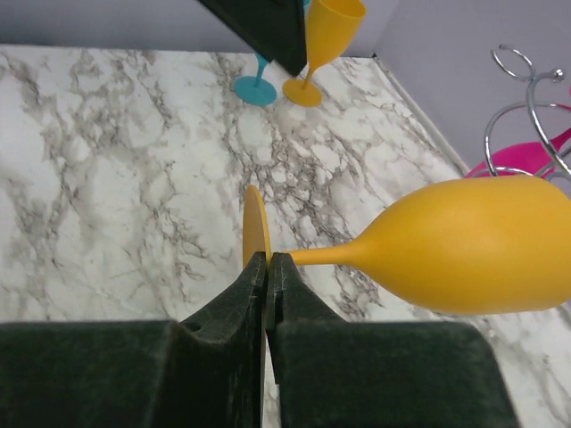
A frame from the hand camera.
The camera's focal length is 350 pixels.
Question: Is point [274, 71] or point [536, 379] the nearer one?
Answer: It looks like point [536, 379] is nearer.

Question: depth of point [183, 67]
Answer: Estimated at 0.580 meters.

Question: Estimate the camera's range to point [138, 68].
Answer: 0.549 meters.

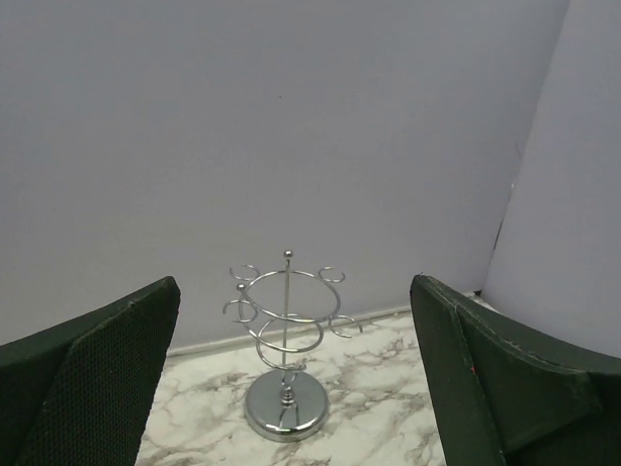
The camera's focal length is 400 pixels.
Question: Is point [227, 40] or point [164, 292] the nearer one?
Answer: It looks like point [164, 292] is nearer.

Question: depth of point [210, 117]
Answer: Estimated at 0.642 meters.

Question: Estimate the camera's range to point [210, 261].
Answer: 0.753 meters.

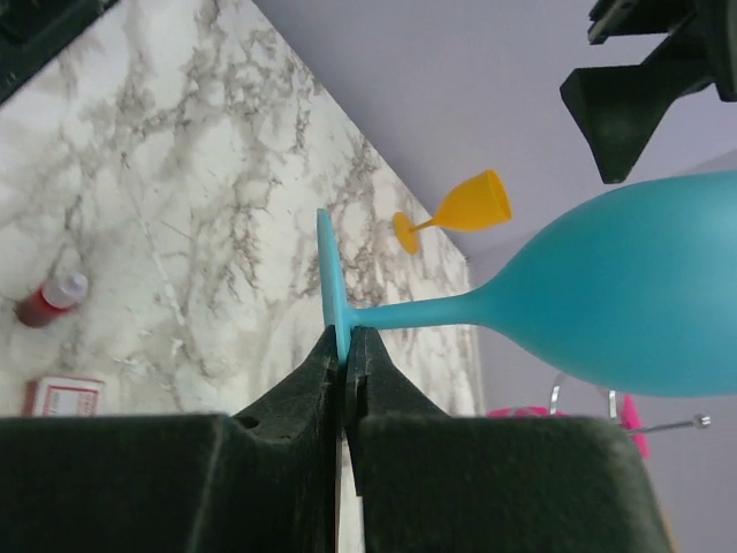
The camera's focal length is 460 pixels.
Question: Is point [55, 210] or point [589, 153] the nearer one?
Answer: It looks like point [55, 210] is nearer.

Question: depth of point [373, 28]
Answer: Estimated at 0.649 meters.

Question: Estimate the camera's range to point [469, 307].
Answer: 0.152 meters.

